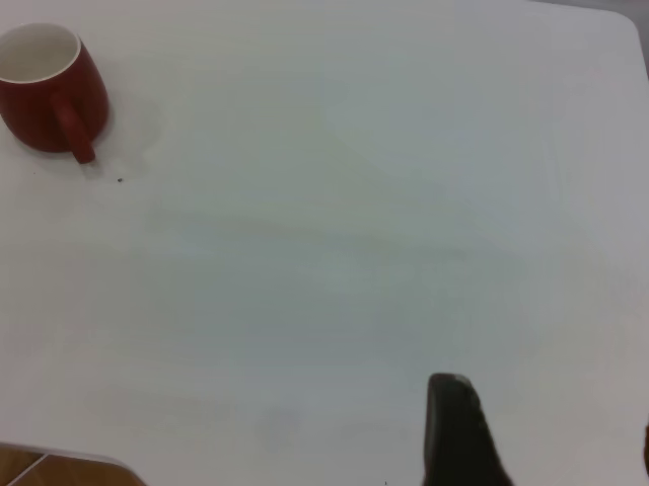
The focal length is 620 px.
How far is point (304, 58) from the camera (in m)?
0.64
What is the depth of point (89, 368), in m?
0.47
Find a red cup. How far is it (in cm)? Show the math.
Location: (53, 90)
Opposite edges: (54, 24), (54, 151)
Apparent size = 151 - 24 = 127 px
True size ≈ 10.8 cm
Depth = focal length * true size / apparent size = 620 * 10.8 / 127 = 52.7 cm
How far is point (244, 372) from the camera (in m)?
0.47
